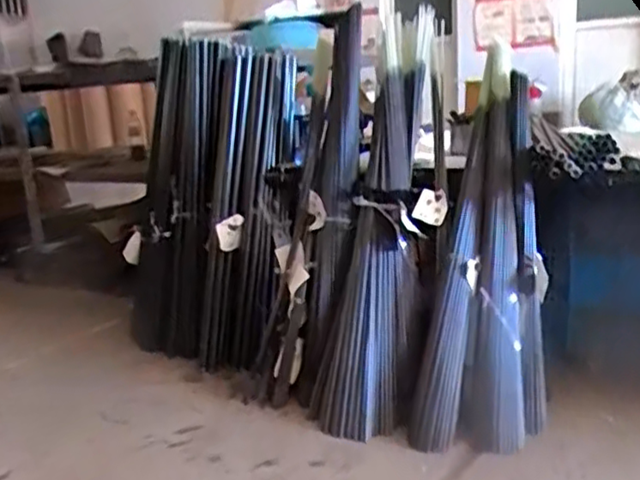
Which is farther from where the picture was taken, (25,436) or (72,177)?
(72,177)

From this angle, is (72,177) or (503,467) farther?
(72,177)

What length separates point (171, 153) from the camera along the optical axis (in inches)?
79.04

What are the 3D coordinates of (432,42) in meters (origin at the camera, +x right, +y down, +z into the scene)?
(0.282, -0.495, 1.676)

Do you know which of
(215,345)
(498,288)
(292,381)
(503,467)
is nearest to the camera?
(503,467)

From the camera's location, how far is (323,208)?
1.659 metres

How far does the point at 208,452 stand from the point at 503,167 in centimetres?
90.6

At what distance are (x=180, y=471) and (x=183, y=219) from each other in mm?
772

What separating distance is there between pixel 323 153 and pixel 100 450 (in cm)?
90.1

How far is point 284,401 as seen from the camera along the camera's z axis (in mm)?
1634

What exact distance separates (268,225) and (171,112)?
1.615 ft

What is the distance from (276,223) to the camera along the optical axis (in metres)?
1.889

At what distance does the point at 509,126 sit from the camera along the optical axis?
150.6 centimetres

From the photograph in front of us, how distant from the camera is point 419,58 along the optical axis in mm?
1651

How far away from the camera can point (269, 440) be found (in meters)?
1.484

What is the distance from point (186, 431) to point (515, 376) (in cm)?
75.0

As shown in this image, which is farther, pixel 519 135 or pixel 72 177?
pixel 72 177

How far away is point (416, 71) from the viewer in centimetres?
164.9

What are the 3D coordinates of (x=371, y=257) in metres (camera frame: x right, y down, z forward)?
(0.121, 0.042, 1.594)

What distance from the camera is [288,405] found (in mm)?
1629

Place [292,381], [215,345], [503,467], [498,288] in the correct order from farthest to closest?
[215,345]
[292,381]
[498,288]
[503,467]

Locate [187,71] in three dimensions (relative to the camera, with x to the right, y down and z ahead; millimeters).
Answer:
(-392, -499, 1983)

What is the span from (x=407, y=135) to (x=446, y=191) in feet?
0.598
